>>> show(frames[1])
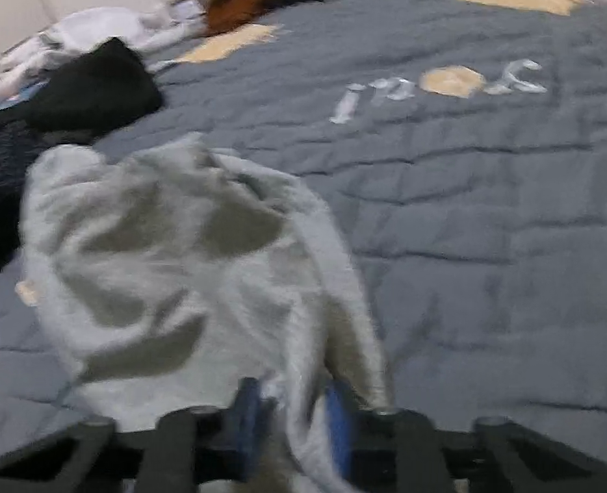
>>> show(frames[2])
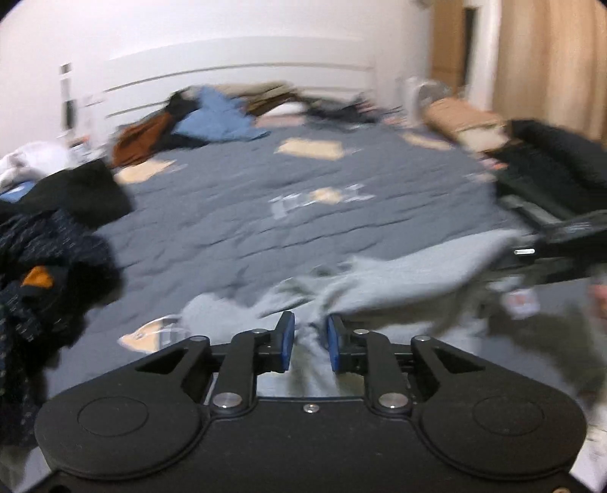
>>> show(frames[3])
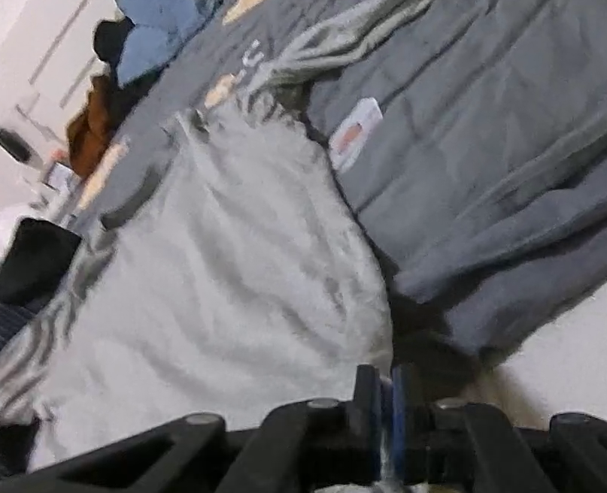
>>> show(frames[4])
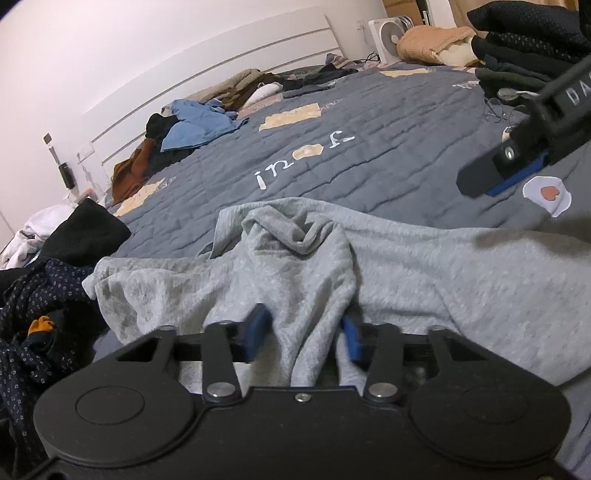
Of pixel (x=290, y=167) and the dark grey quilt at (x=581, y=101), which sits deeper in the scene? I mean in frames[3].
pixel (x=290, y=167)
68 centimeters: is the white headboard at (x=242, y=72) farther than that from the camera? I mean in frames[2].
yes
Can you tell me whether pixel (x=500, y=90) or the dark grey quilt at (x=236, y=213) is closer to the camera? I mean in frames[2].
the dark grey quilt at (x=236, y=213)
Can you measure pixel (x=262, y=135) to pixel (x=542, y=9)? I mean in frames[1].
44.4 centimeters
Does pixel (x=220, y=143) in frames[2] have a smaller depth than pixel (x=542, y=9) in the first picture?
no
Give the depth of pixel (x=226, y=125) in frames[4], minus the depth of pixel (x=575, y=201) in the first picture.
66.4 centimeters
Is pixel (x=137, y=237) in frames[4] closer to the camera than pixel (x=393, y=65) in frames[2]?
yes
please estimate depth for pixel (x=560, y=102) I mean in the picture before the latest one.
25.2 centimeters
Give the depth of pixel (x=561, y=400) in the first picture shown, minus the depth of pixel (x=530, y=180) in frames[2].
-30.3 centimeters
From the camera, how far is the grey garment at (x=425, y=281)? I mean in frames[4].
17.7 centimeters
